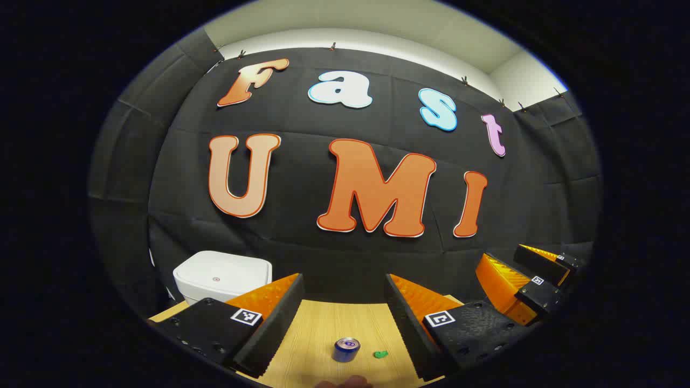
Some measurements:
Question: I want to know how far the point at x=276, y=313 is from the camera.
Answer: The photo places the point at x=276, y=313 at a depth of 73 mm.

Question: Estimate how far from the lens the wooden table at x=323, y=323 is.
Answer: In this image, the depth of the wooden table at x=323, y=323 is roughly 474 mm.

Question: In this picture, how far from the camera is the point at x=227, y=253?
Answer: The depth of the point at x=227, y=253 is 535 mm.

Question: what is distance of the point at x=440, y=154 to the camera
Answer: Looking through the camera, the point at x=440, y=154 is about 562 mm away.

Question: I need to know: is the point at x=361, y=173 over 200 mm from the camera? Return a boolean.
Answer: True

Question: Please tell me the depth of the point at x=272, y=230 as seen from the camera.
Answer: The range from the camera to the point at x=272, y=230 is 548 mm.

